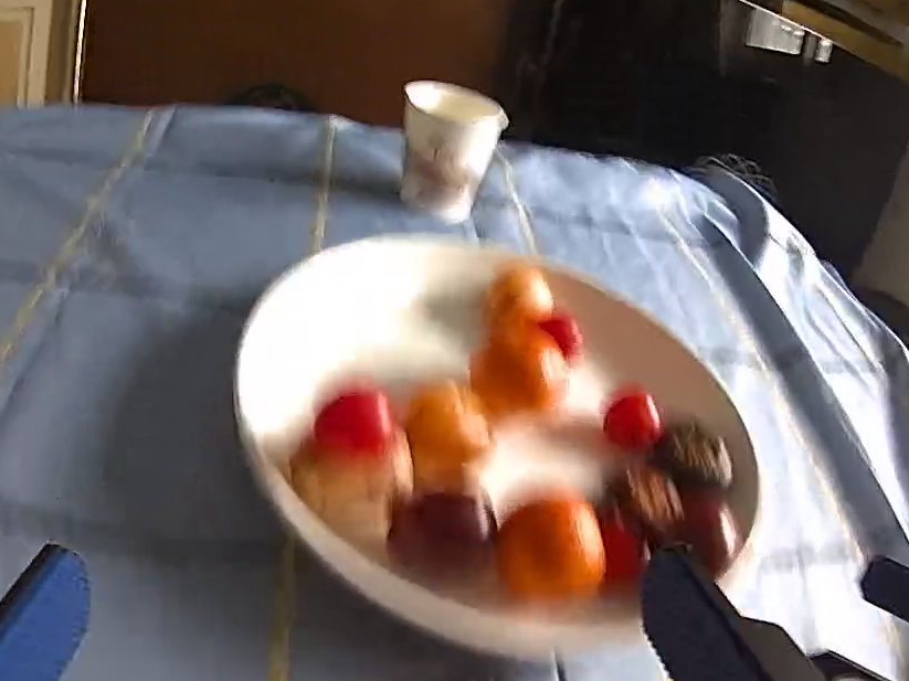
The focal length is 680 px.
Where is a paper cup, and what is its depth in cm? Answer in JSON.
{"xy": [450, 127], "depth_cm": 43.6}
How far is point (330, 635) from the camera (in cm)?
23.4
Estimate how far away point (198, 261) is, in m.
0.40
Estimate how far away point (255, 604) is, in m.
0.24
